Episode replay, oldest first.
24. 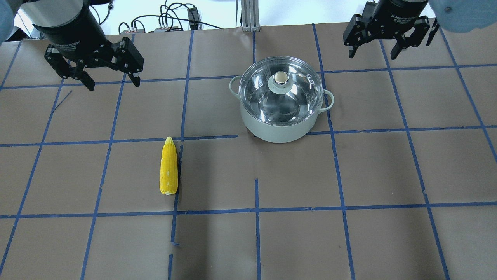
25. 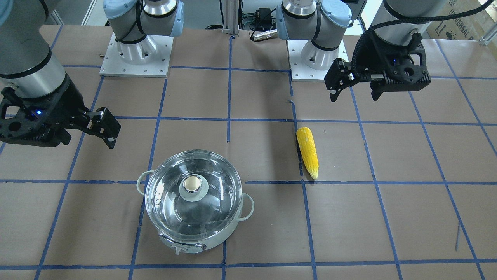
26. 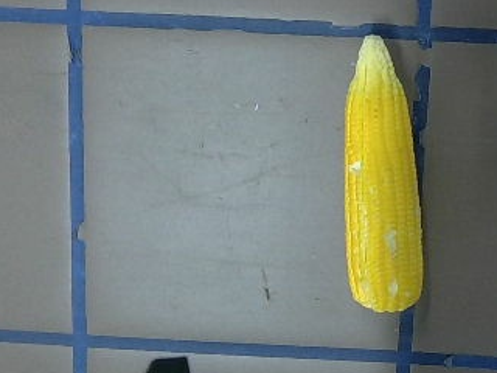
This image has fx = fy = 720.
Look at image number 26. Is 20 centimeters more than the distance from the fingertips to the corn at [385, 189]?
no
